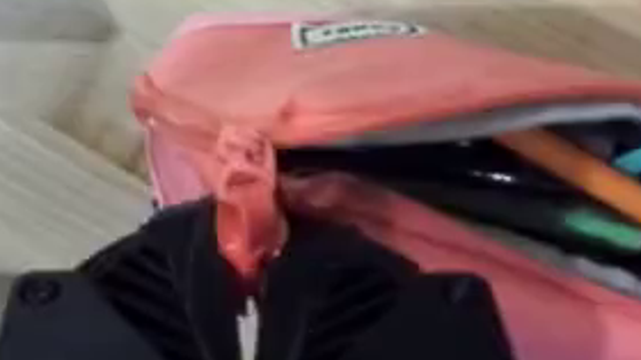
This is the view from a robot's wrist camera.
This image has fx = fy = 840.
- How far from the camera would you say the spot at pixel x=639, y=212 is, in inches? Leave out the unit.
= 8.7
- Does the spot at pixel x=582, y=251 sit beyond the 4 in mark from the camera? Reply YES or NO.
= YES
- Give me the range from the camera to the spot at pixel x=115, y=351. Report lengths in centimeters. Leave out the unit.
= 15.0
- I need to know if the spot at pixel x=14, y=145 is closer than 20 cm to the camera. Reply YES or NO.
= NO
